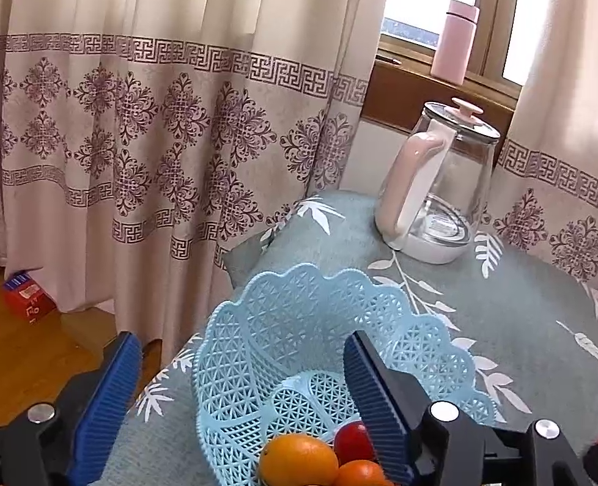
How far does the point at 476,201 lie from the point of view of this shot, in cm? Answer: 49.1 centimeters or so.
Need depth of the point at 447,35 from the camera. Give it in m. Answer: Close to 0.574 meters.
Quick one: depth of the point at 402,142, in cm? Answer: It's 67.6 centimeters away.
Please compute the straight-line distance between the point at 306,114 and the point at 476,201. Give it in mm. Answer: Approximately 318 millimeters.
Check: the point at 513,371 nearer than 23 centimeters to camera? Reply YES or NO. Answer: NO
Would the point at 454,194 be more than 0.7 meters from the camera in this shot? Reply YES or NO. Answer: NO
